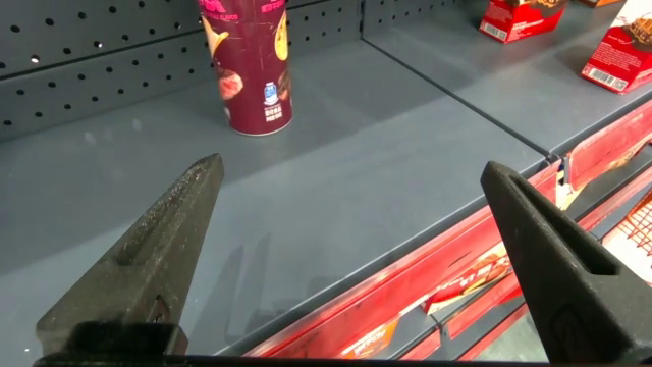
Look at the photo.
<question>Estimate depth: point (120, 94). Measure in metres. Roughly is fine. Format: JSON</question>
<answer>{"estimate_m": 0.33}</answer>
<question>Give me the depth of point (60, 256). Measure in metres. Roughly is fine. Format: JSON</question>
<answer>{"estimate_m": 0.22}</answer>
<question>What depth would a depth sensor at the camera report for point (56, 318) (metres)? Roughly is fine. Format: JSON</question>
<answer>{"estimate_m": 0.07}</answer>
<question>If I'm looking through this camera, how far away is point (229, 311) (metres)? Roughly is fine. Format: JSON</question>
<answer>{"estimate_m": 0.19}</answer>
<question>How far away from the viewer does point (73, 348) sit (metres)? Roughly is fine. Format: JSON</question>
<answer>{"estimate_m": 0.06}</answer>
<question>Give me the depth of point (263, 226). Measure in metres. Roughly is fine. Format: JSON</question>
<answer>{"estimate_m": 0.24}</answer>
